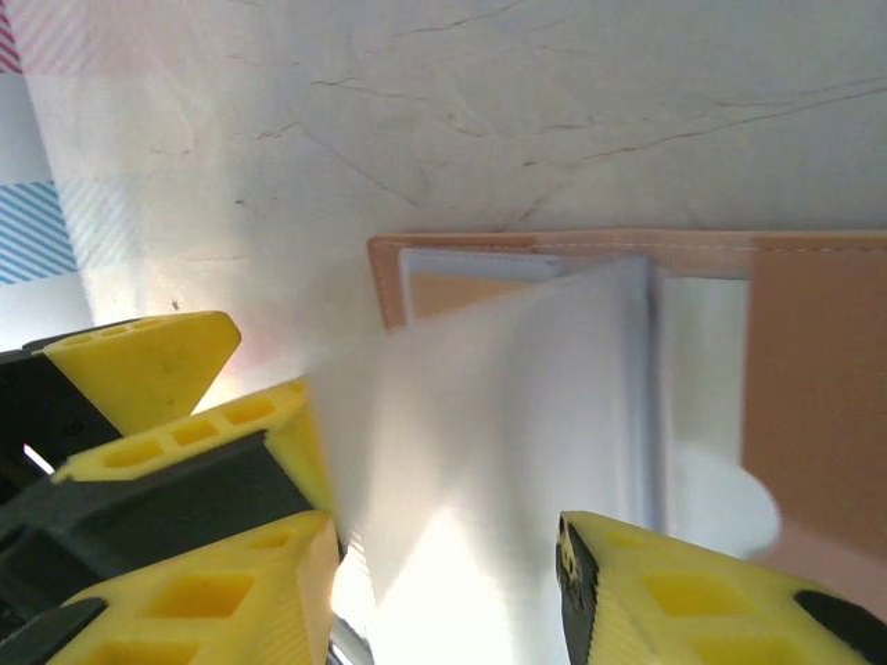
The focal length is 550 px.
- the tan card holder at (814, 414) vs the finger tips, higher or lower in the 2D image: higher
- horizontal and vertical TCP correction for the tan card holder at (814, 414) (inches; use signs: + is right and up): [+2.4, +0.8]
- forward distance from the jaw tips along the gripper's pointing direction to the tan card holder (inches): 0.3
